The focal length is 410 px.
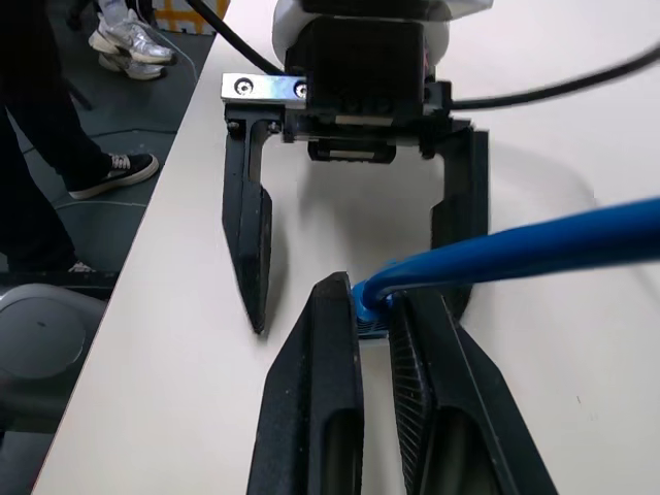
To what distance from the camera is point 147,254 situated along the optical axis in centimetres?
18.0

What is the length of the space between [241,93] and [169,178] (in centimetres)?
9.0

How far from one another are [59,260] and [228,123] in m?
0.955

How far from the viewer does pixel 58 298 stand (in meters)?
0.298

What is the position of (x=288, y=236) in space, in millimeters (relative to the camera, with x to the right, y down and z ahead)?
(-17, -6, 185)

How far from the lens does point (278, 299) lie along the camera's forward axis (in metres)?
0.165

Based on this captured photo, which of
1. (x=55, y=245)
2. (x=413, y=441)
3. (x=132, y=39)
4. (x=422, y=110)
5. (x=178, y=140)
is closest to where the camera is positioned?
(x=413, y=441)

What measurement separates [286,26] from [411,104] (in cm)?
4.6

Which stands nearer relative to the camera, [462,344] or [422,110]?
[462,344]

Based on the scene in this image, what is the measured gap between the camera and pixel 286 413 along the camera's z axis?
2.37 inches

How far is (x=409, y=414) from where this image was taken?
6.7cm

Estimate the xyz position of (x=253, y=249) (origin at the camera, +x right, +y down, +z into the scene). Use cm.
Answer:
(-2.5, -0.1, 14.1)

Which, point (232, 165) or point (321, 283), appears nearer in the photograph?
point (321, 283)

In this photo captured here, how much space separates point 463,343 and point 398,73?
8.5 cm

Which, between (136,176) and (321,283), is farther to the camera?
(136,176)

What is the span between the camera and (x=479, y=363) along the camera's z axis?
0.220 ft

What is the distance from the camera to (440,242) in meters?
0.153

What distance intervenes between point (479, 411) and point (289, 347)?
1.26 inches

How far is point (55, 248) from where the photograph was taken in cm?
89.1

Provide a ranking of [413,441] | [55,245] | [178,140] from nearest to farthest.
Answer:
[413,441] → [178,140] → [55,245]

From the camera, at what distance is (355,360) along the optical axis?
66 millimetres

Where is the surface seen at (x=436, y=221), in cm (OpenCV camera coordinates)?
(4.3, -1.2, 15.8)

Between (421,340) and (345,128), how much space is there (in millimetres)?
88
